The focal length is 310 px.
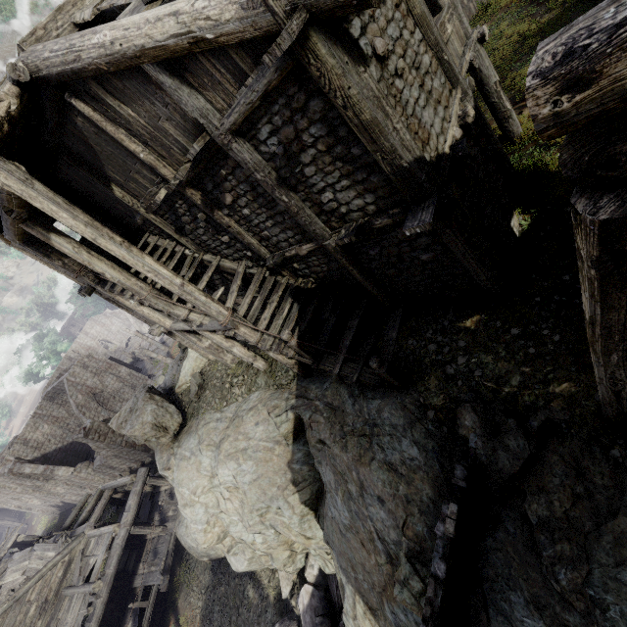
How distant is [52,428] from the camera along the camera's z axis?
35.5 metres

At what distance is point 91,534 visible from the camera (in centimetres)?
1633

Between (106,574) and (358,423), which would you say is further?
(106,574)

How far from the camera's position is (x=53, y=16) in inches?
233

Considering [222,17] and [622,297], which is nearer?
[622,297]

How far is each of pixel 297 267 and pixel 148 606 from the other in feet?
59.6

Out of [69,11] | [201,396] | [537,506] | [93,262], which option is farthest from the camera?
[201,396]

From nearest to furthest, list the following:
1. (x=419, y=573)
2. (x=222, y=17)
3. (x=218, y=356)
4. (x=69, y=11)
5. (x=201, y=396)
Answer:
1. (x=222, y=17)
2. (x=419, y=573)
3. (x=69, y=11)
4. (x=218, y=356)
5. (x=201, y=396)

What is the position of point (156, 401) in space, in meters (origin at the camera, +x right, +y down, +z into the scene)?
(-7.04, 3.92, 14.03)

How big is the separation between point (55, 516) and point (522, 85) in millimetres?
60359

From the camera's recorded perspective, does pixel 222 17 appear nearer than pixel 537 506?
Yes

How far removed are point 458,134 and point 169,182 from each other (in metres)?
5.87

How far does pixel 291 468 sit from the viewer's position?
375 inches

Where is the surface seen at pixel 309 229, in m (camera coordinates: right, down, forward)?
(-0.09, -1.80, 6.73)

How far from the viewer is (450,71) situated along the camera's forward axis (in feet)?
18.5

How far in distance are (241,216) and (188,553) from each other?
19.6m

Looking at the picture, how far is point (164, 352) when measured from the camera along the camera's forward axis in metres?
36.7

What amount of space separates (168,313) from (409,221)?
744cm

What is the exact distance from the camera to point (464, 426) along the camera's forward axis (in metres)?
5.82

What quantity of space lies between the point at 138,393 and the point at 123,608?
1136 cm

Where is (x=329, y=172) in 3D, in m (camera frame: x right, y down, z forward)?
(0.28, -2.43, 5.42)

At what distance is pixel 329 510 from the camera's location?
7688 millimetres

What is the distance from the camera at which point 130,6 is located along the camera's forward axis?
5.36m
